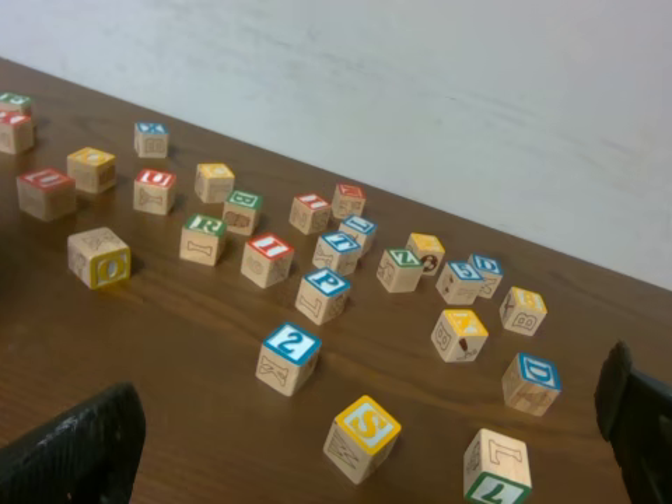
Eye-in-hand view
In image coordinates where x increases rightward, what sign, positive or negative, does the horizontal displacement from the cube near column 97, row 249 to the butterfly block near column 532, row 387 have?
positive
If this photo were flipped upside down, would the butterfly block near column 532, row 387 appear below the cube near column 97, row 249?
no
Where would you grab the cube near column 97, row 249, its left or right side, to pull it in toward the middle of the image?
right
